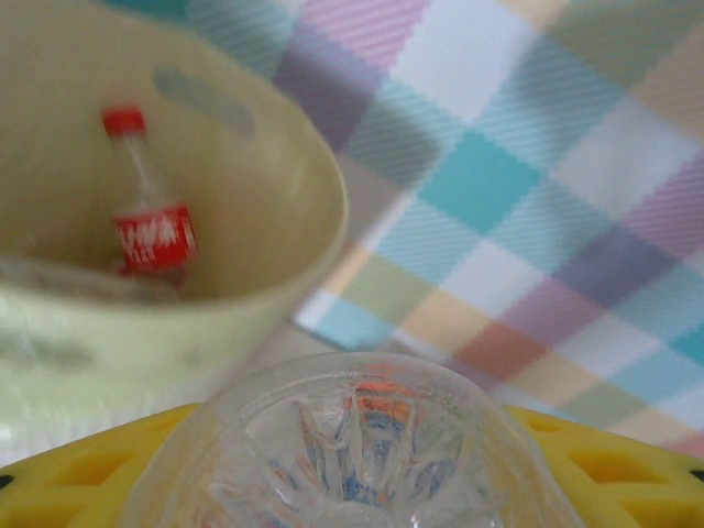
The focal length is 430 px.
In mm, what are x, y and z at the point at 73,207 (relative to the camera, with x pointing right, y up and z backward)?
(-249, 53, -391)

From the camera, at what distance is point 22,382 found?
184 millimetres

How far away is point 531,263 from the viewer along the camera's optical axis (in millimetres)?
466

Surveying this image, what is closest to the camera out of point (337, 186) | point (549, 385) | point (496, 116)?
point (337, 186)

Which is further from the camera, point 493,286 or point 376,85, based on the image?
point 493,286

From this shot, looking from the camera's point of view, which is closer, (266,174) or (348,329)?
(266,174)

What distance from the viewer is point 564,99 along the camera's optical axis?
1.176 feet

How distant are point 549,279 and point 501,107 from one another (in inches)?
8.12

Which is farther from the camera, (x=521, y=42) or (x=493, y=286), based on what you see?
(x=493, y=286)

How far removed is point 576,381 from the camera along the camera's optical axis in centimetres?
56.8

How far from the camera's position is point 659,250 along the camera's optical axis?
429mm

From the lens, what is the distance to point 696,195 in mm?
388

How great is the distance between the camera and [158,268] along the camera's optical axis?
35.8 cm

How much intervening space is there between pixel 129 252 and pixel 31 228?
112 mm

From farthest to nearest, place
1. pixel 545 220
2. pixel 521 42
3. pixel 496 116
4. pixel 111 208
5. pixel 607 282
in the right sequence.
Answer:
1. pixel 607 282
2. pixel 545 220
3. pixel 111 208
4. pixel 496 116
5. pixel 521 42

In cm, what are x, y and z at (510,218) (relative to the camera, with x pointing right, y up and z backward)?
(16.8, 4.8, -43.7)

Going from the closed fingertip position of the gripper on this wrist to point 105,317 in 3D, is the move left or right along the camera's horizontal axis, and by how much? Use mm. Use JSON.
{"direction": "left", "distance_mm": 93}

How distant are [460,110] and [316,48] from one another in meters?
0.136

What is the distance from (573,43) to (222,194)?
12.32 inches

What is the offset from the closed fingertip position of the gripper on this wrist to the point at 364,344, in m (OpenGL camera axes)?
(0.025, -0.074, -0.504)

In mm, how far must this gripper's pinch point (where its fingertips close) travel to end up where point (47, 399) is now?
180

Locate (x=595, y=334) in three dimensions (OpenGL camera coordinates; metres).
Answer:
(0.299, -0.083, -0.513)

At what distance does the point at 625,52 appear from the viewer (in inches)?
12.99

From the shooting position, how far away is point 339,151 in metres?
0.425

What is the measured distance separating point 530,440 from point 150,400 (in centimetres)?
21.6

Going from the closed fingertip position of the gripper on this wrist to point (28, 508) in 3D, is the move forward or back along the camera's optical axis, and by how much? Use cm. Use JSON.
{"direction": "back", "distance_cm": 3.6}

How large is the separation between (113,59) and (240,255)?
180mm
